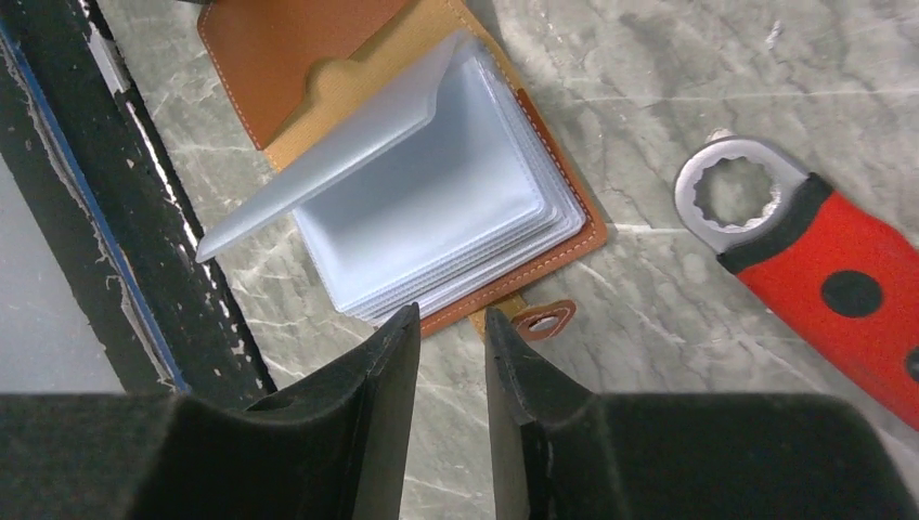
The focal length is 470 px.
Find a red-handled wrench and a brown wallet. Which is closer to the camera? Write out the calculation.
Red-handled wrench: at (825, 262), depth ≈ 12.5 cm
Brown wallet: at (308, 54), depth ≈ 17.0 cm
Compare the depths: 12.5 < 17.0
Answer: red-handled wrench
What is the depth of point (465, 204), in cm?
14.5
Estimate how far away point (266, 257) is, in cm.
22.1
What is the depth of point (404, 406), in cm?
11.4
